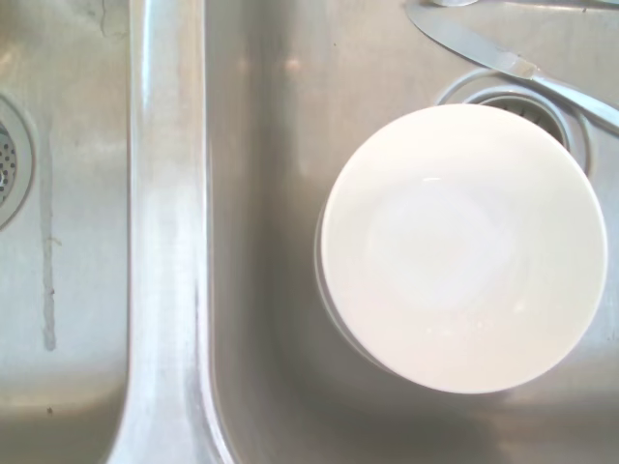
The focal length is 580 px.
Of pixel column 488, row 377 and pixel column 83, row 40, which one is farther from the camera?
Pixel column 83, row 40 is farther.
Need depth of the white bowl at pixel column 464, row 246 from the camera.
Roughly 34.5 cm from the viewpoint.
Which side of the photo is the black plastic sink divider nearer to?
The sink divider is silver metal rather than black plastic, and it is nearer to the left side.
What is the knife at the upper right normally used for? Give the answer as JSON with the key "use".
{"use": "cutting or spreading food"}
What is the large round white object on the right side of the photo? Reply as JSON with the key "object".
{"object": "bowl"}
